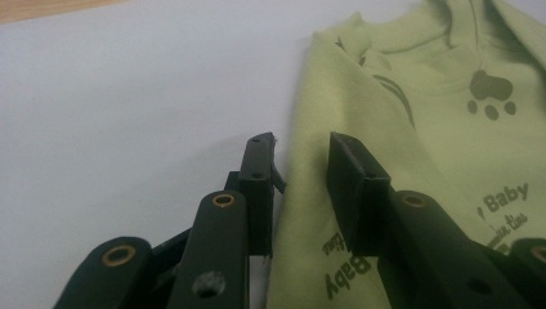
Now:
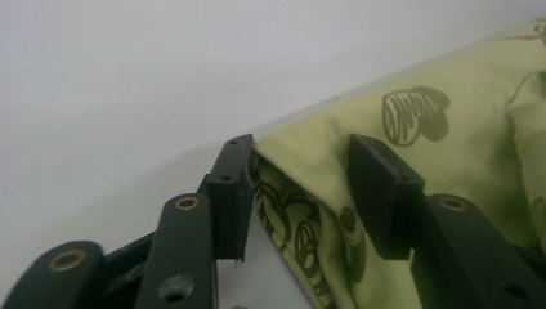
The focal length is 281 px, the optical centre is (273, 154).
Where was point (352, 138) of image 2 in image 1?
moved
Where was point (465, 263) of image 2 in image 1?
on the gripper
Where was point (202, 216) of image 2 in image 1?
on the gripper
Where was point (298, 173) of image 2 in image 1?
moved
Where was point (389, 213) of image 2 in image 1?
on the gripper
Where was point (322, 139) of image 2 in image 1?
moved
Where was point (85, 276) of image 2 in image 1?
on the gripper
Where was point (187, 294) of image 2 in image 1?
on the gripper
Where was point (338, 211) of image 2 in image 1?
moved
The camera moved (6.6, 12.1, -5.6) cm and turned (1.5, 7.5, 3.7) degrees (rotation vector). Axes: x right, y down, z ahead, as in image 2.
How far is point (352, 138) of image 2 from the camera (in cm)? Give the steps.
Match in image 1: it moved, so can't triangulate
Estimated depth: about 11.0 cm
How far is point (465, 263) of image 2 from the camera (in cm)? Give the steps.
Match in image 1: it moves with the camera, so can't triangulate
Estimated depth: about 5.2 cm
